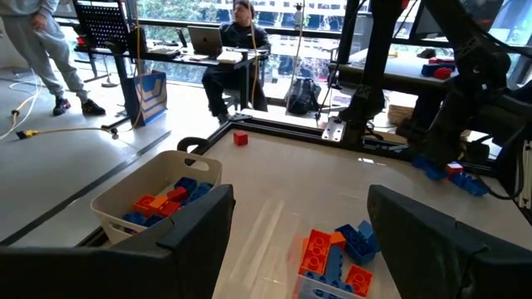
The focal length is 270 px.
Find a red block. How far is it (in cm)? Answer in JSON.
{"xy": [359, 276], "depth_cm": 37.2}
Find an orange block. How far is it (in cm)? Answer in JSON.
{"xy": [317, 250], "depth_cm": 37.9}
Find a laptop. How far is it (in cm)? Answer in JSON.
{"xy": [205, 38], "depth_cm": 224.3}
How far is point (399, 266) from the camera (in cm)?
8.3
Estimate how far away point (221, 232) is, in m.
0.091
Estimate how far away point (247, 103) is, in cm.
238.9
